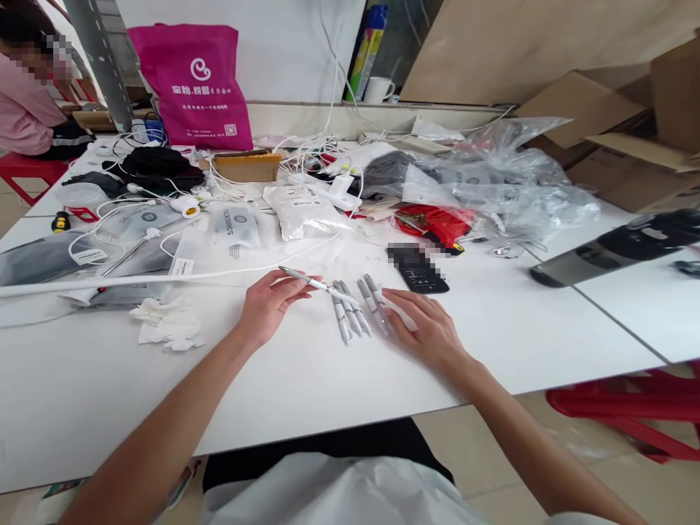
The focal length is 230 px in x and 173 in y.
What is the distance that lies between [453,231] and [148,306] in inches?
25.07

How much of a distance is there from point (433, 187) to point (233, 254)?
558 mm

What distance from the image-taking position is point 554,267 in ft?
2.25

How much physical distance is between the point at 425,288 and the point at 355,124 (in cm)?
100.1

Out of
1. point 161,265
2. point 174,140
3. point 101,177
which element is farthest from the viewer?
point 174,140

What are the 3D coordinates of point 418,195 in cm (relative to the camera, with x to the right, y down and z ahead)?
(16.4, -22.7, 65.8)

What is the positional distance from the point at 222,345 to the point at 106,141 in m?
1.01

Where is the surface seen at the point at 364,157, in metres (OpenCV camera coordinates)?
(0.037, -0.428, 0.750)

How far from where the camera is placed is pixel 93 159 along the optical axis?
0.56 m

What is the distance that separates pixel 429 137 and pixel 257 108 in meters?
0.71

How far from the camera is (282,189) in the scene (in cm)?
59.6

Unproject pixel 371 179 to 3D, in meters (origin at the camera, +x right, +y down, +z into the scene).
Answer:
(0.049, -0.294, 0.655)

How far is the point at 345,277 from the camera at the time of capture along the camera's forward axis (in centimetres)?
49.4

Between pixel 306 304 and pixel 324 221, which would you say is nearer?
pixel 306 304

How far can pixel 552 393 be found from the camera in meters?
1.49

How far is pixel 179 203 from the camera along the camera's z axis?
1.495ft

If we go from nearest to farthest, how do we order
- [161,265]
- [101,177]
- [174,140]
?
[161,265]
[101,177]
[174,140]

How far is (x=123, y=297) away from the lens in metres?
0.29

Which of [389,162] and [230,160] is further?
[389,162]

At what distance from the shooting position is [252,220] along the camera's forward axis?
1.632 feet

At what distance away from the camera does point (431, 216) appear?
0.63m

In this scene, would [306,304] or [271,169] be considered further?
[271,169]

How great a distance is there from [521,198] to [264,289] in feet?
2.25
